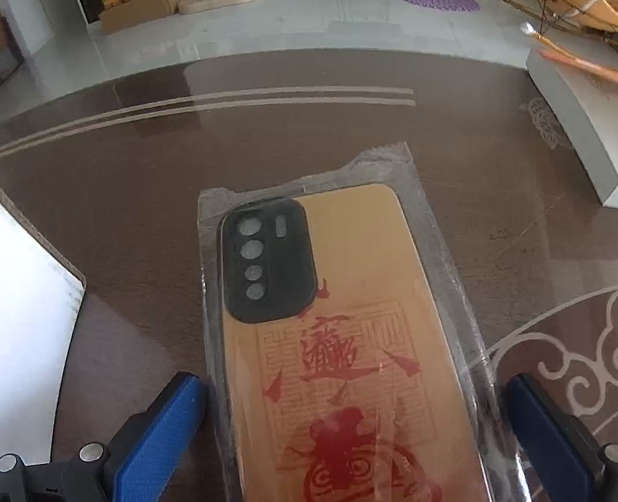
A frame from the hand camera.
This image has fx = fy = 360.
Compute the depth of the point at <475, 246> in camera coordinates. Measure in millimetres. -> The camera is 136 mm from the point at <475, 246>.
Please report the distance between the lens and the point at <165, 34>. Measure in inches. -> Roughly 68.2 in from the viewpoint.
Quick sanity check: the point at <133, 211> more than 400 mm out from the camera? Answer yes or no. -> no
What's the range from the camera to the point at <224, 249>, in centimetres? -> I'd say 13.2 cm.
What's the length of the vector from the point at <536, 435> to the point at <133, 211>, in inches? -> Approximately 7.6 in.
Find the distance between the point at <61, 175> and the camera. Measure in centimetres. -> Estimated at 20.2 cm.
